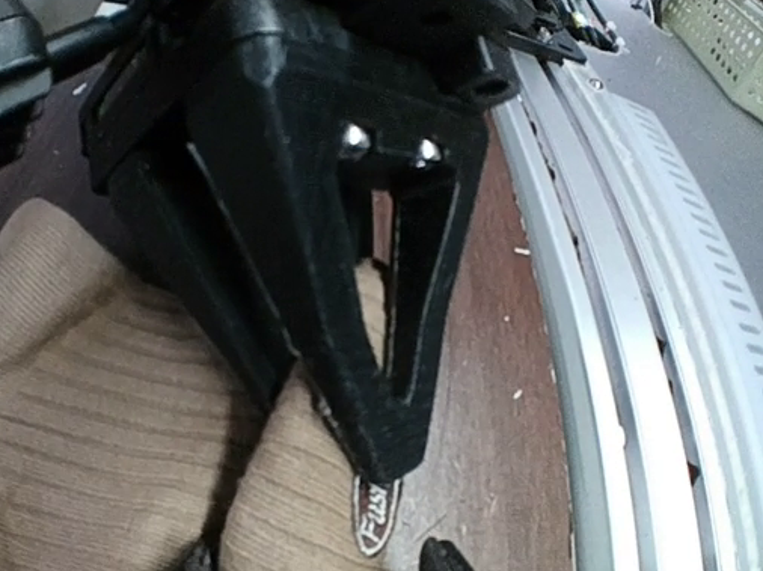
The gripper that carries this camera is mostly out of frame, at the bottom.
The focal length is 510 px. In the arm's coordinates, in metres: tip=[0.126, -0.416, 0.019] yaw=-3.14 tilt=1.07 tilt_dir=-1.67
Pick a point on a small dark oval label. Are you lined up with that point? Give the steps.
Small dark oval label: pixel (373, 500)
Where the gripper would land if it went straight down: (320, 564)
Offset right in the image ≈ 0.009 m
Offset up in the image ≈ 0.011 m
Image right, in the arm's axes = (cos(yaw), sin(yaw)) = (cos(-3.14), sin(-3.14)) = (-1.000, -0.002)
Image up, in the arm's axes = (-sin(yaw), cos(yaw)) = (0.002, -1.000)
Move = offset right * image right + offset up * image up = 0.009 * (-1.000, -0.002) + 0.011 * (0.002, -1.000) = (-0.009, -0.011) m
New position = tip + move = (0.126, -0.416) + (-0.009, -0.011) = (0.117, -0.427) m
Length of the move = sqrt((-0.009)^2 + (-0.011)^2) = 0.014 m
Lined up (within 0.02 m)? 0.014 < 0.02, so yes
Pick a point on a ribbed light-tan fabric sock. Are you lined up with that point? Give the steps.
Ribbed light-tan fabric sock: pixel (38, 430)
Where the gripper would land if it went straight down: (320, 564)
Offset right in the image ≈ -0.064 m
Offset up in the image ≈ 0.024 m
Image right, in the arm's axes = (cos(yaw), sin(yaw)) = (cos(-3.14), sin(-3.14)) = (-1.000, -0.002)
Image up, in the arm's axes = (-sin(yaw), cos(yaw)) = (0.002, -1.000)
Move = offset right * image right + offset up * image up = -0.064 * (-1.000, -0.002) + 0.024 * (0.002, -1.000) = (0.064, -0.024) m
New position = tip + move = (0.126, -0.416) + (0.064, -0.024) = (0.190, -0.440) m
Length of the move = sqrt(0.064^2 + (-0.024)^2) = 0.068 m
Lined up (within 0.02 m)? 0.068 >= 0.02, so no
